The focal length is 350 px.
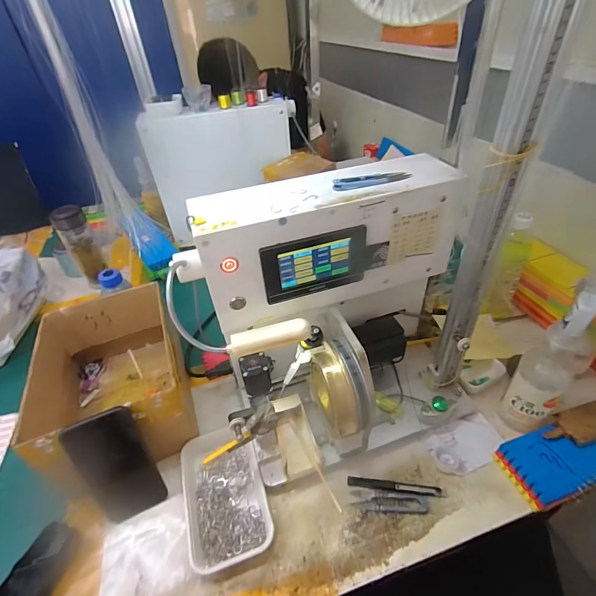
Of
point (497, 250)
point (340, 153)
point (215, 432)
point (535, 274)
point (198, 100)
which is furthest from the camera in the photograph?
point (340, 153)

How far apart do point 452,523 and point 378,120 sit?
3.512 feet

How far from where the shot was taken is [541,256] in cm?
59.2

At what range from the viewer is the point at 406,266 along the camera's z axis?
49.1 centimetres

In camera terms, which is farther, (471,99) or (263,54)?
(263,54)

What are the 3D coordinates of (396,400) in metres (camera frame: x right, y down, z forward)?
(0.155, 0.161, 0.552)

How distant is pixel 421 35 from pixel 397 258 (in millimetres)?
709

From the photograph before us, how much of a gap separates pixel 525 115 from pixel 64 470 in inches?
25.20

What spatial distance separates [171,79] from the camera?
170.5cm

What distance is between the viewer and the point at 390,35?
91.5 centimetres

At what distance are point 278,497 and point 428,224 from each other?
1.374ft

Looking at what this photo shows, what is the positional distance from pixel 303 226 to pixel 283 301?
0.344 ft

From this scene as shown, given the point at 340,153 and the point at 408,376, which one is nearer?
the point at 408,376

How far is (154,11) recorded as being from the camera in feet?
4.994

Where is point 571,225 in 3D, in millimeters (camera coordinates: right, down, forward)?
(459, -121, 591)

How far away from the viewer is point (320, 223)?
408 millimetres

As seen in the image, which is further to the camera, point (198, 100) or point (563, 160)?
point (198, 100)

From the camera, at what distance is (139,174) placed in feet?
3.240

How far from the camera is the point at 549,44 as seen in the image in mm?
276

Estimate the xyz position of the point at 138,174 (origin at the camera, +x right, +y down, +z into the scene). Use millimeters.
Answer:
(-449, -346, 988)

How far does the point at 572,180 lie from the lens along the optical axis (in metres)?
0.566

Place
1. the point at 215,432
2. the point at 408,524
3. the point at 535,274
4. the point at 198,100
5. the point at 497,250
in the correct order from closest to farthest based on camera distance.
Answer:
1. the point at 497,250
2. the point at 408,524
3. the point at 215,432
4. the point at 535,274
5. the point at 198,100

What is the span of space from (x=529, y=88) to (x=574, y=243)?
0.410 metres
